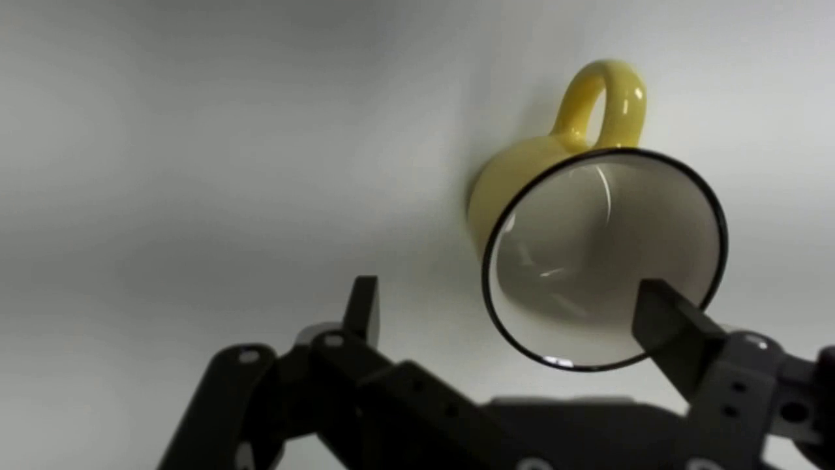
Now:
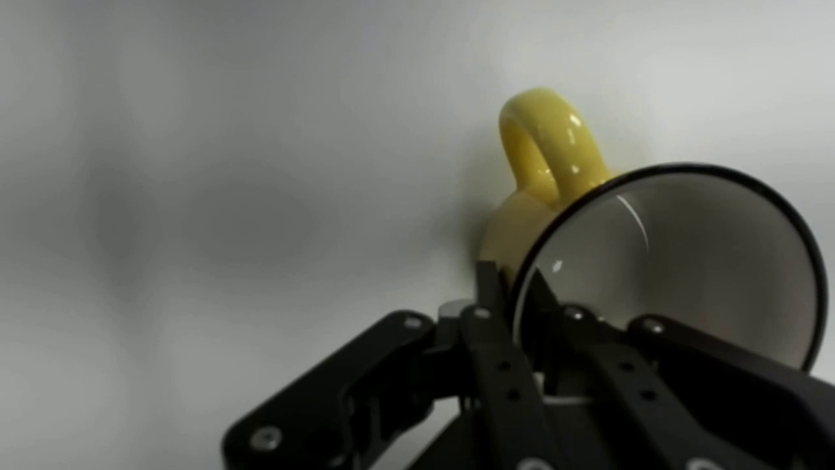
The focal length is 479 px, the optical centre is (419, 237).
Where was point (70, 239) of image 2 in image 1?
[121, 39]
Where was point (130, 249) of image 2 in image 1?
[175, 65]
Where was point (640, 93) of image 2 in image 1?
[649, 67]
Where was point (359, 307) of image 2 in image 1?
[362, 179]
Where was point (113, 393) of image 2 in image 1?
[125, 191]
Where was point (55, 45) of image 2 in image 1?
out of view
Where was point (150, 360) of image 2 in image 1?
[166, 171]
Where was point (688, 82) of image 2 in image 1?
[690, 71]
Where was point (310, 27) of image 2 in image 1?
out of view
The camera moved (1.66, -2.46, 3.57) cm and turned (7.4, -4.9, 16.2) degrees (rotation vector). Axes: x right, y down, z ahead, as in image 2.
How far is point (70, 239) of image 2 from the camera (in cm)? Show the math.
In image 1: (121, 39)
Lens distortion: small
Corrected for the turn = (121, 39) rotated by (-7.4, 4.9, -16.2) degrees = (152, 192)
Shift in x = 152 - 70 = 82 px
Pixels from centre = 152 - 419 = -267 px
Depth = (focal length · move right - pixels from centre · move ahead) / shift = (479 · 1.66 - (-267) · 3.57) / 82 = (795.14 - (-953.19)) / 82 = 1748.33 / 82 = 21.3 cm
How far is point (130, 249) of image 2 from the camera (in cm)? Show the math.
In image 1: (175, 65)
Lens distortion: small
Corrected for the turn = (175, 65) rotated by (-7.4, 4.9, -16.2) degrees = (203, 200)
Shift in x = 203 - 130 = 73 px
Pixels from centre = 203 - 419 = -216 px
Depth = (focal length · move right - pixels from centre · move ahead) / shift = (479 · 1.66 - (-216) · 3.57) / 73 = (795.14 - (-771.12)) / 73 = 1566.26 / 73 = 21.5 cm
